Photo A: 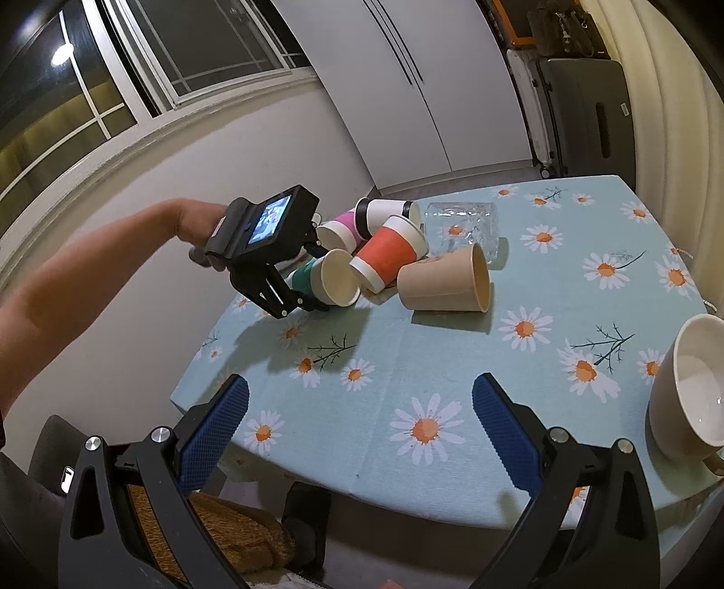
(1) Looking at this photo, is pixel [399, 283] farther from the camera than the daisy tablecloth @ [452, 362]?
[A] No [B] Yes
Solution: B
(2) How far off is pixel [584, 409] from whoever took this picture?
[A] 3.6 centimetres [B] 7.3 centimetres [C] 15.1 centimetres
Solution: C
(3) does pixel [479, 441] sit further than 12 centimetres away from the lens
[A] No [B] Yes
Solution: B
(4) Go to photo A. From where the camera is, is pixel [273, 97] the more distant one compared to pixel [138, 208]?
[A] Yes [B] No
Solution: A
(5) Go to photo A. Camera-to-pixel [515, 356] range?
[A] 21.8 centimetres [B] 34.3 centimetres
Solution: A
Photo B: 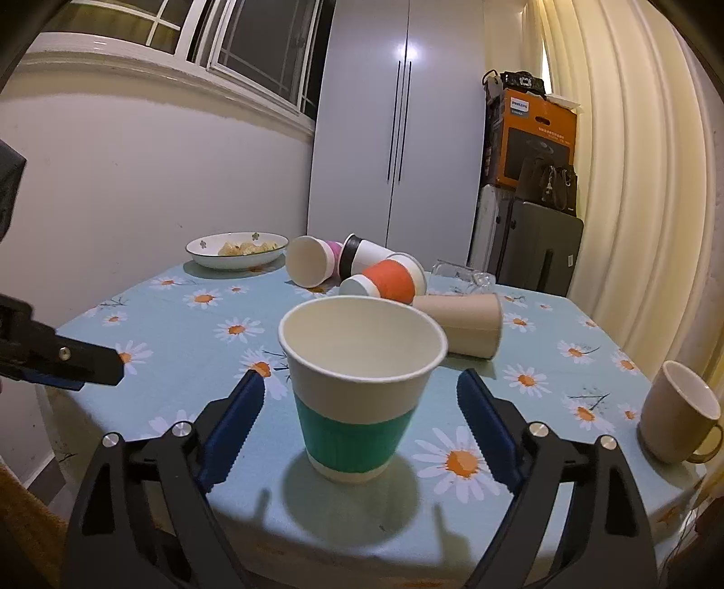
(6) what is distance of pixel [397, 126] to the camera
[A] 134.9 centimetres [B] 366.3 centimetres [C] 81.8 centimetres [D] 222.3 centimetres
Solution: A
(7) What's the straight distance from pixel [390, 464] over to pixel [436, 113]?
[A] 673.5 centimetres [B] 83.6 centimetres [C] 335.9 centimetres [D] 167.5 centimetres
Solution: D
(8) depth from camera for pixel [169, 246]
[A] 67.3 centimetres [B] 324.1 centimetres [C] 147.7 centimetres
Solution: A
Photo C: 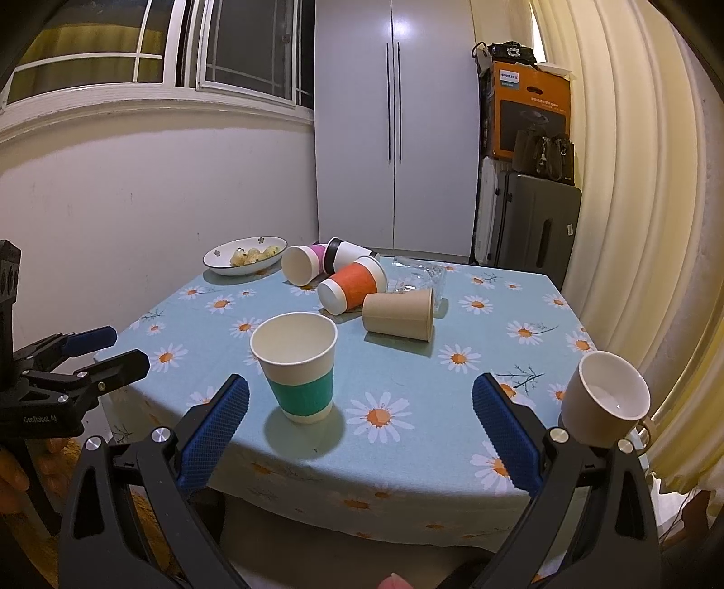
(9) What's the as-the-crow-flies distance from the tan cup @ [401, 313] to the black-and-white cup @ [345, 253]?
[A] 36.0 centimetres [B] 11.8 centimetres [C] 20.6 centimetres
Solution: C
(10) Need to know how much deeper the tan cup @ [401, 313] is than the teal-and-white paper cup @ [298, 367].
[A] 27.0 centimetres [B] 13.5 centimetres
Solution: B
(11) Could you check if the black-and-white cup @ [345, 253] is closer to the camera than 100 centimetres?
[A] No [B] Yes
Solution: B
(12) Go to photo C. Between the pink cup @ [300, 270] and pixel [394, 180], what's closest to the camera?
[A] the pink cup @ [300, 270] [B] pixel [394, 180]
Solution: A
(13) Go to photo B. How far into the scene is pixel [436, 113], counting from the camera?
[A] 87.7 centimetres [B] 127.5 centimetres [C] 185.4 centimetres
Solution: B
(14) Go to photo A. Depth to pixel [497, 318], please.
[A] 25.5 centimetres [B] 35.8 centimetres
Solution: A
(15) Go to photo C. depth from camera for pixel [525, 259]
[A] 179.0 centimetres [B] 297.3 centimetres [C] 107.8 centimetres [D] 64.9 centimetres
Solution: C
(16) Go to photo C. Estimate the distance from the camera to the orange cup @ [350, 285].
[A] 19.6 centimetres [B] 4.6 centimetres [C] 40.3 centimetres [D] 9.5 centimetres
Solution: C
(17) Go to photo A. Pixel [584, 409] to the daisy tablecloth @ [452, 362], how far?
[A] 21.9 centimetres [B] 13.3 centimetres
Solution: B
